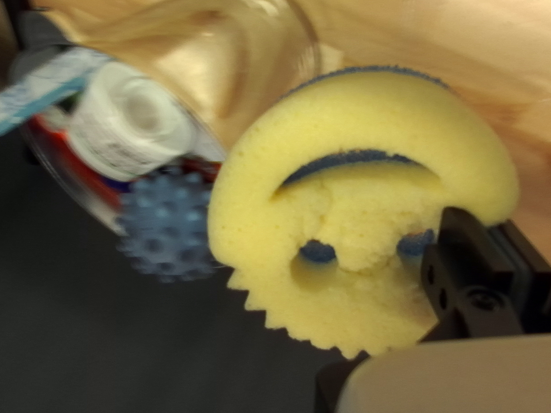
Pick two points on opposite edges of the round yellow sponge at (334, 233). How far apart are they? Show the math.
Physical size: about 10.0 cm
Endpoints: (269, 327), (439, 84)
Size in pixels = sqrt((439 - 269)^2 + (327 - 84)^2) = 297 px
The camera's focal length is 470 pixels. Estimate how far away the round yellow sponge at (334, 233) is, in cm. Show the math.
Depth = focal length * physical size / size in pixels = 470 * 10.0 / 297 = 15.8 cm
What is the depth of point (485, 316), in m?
0.11
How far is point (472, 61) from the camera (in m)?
0.33
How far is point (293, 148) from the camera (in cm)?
13.8
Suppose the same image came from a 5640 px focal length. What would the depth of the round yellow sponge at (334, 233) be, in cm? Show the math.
Depth = focal length * physical size / size in pixels = 5640 * 10.0 / 297 = 189.9 cm
